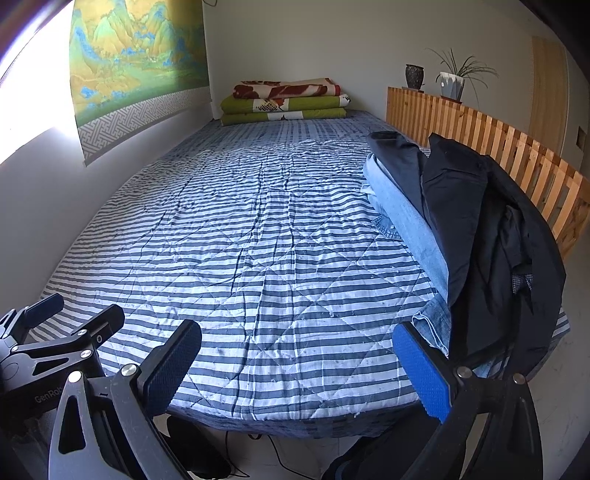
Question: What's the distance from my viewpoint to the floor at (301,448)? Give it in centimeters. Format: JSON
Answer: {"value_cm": 49.7}

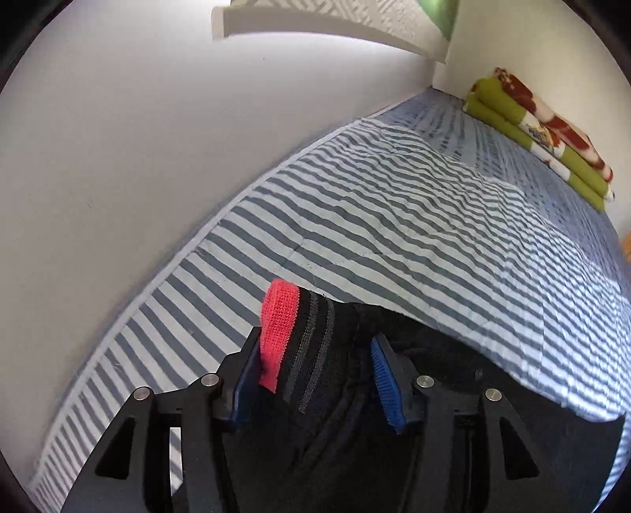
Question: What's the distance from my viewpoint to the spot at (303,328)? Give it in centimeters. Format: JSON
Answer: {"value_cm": 11.4}

